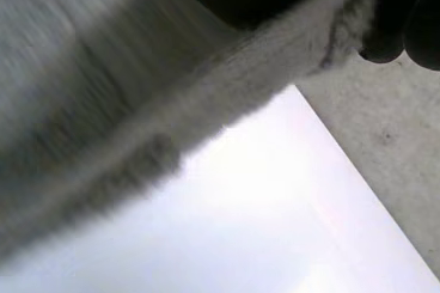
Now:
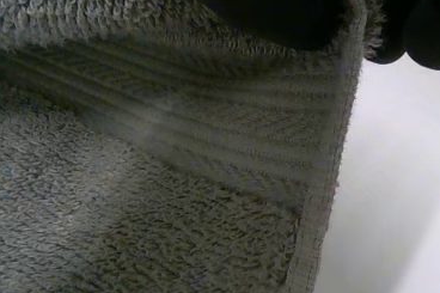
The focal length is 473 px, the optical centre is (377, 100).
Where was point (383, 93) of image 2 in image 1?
[278, 276]
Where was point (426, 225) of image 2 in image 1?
out of view
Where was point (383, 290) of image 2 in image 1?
out of view
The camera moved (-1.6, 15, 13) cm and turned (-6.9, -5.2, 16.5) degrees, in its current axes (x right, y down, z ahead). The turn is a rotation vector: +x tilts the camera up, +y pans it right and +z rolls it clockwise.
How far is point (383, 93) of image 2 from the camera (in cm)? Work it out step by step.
In image 1: (278, 276)
Lens distortion: small
Without the rotation = (278, 276) rotated by (6.9, 5.2, -16.5) degrees = (368, 227)
Disparity in y = 227 - 93 = 134 px
Pixels from centre = 227 - 100 = 127 px
Depth = (focal length * move down - pixels from centre * move ahead) / disparity = (473 * 15 - 127 * 13) / 134 = (7095 - 1651) / 134 = 5444 / 134 = 40.6 cm
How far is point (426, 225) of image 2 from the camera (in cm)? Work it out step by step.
In image 1: out of view, so can't triangulate
Estimated depth: about 28.2 cm
